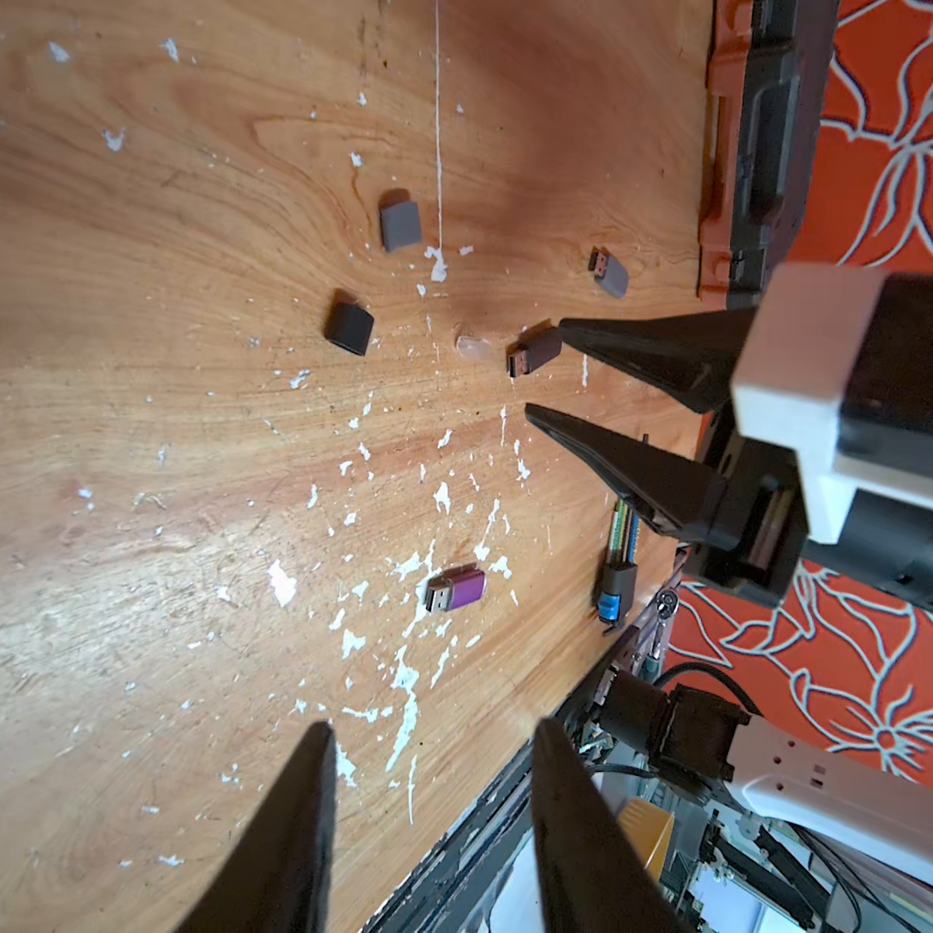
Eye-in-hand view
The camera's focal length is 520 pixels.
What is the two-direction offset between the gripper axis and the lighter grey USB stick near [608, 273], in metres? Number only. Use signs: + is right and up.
(0.116, 0.030)
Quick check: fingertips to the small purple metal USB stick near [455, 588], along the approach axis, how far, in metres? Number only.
0.161
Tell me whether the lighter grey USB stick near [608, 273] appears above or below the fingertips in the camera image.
above
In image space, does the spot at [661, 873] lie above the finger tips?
no
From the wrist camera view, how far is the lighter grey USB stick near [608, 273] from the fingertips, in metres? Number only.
0.321
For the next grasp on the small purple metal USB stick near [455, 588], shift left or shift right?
right
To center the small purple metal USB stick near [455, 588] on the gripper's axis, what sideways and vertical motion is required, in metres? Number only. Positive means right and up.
(0.012, -0.103)
